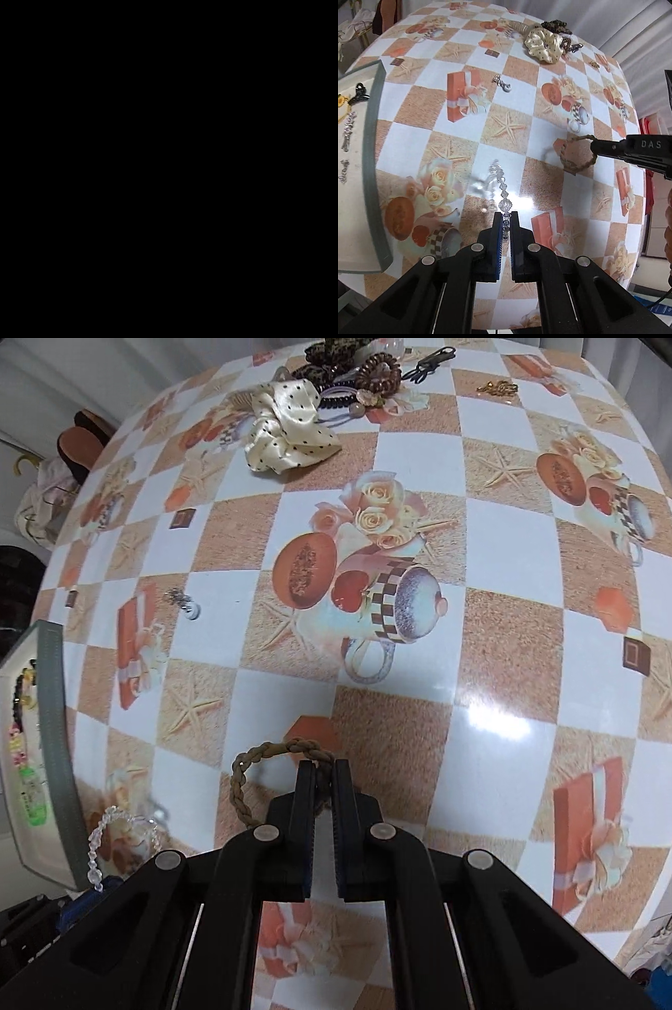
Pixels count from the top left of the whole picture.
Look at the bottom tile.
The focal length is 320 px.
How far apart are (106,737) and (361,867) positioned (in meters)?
0.26

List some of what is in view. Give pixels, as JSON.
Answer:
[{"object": "braided bracelet", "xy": [246, 783]}]

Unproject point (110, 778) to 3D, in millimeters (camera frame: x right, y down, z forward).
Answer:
(-195, 88, 214)

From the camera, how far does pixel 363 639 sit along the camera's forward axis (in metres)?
0.17

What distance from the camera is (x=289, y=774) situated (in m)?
0.17

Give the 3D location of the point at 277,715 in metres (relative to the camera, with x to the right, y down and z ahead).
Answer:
(-0.034, 0.024, 0.182)

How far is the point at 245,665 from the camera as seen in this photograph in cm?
19.2

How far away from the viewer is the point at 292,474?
20.5 cm

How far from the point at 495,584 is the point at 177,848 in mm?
277

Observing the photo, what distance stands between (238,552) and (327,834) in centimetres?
19.4

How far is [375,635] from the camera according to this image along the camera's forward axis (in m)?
0.17

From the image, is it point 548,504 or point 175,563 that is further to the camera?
point 175,563

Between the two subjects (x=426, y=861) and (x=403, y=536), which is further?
(x=403, y=536)

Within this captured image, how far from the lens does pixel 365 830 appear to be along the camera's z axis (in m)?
0.08

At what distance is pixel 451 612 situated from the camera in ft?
0.54

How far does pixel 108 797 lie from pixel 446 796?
27.1cm

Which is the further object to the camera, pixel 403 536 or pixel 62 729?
pixel 62 729

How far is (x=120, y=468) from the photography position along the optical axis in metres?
0.28
